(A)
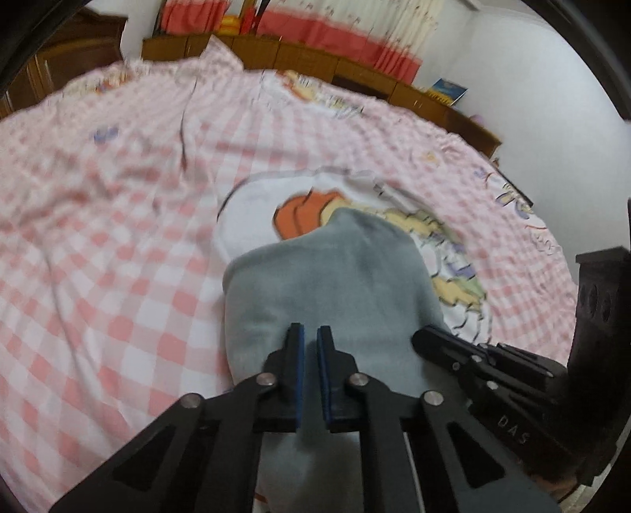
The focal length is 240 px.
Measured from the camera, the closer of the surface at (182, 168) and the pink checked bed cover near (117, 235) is the pink checked bed cover near (117, 235).
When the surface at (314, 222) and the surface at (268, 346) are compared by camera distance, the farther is the surface at (314, 222).
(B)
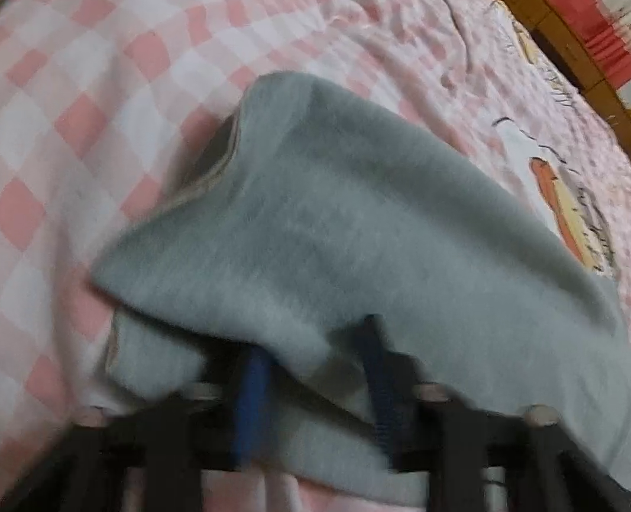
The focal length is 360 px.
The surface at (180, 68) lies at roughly 11 cm from the camera.
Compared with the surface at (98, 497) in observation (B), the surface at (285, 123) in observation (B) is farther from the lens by 6 cm.
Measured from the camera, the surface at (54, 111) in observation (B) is 9 cm away.
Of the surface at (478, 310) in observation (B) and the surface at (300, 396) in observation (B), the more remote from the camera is the surface at (478, 310) in observation (B).
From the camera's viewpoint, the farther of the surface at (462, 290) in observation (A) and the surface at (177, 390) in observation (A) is the surface at (462, 290) in observation (A).
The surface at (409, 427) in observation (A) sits 6 cm from the camera.
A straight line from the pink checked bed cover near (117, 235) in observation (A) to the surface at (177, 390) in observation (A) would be 15 cm long.
